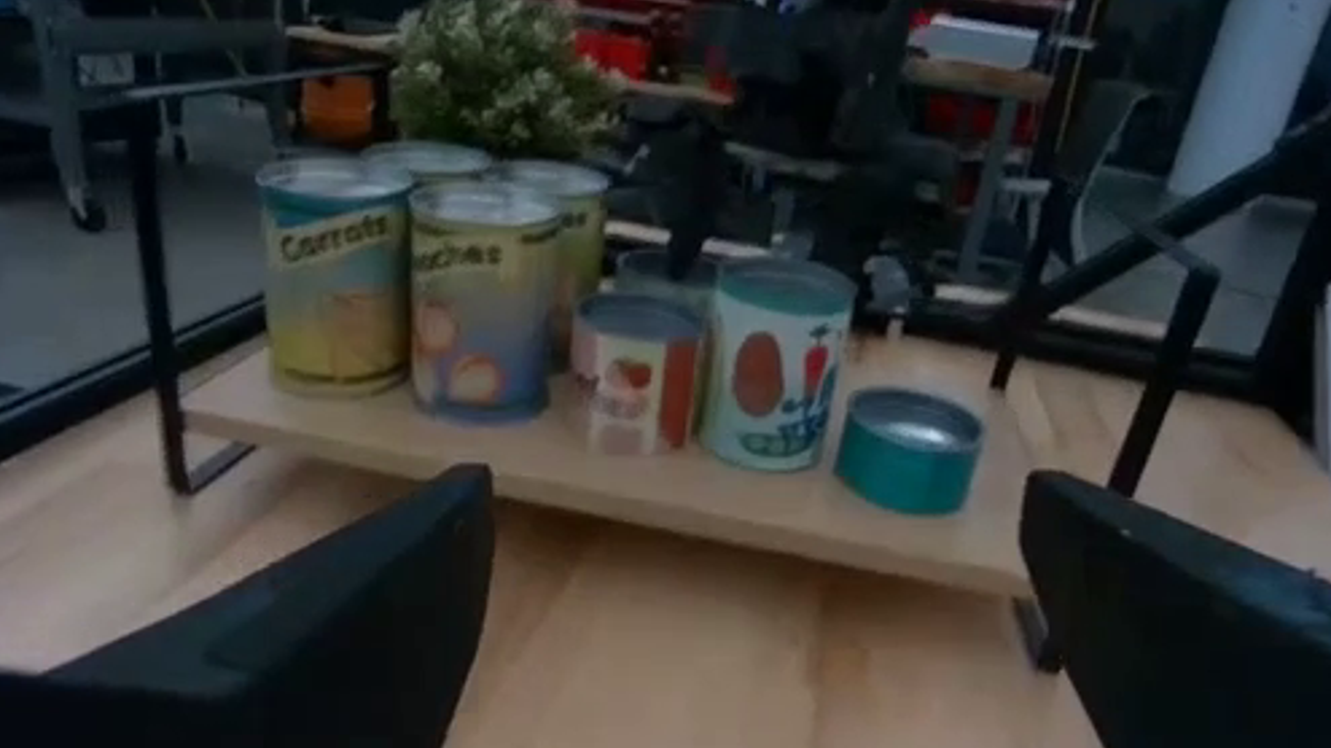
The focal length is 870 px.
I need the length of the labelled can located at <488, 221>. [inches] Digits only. 4.3
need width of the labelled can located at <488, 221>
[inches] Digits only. 2.4
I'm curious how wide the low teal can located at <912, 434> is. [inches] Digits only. 2.3
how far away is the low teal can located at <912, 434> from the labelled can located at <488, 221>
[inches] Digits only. 8.1
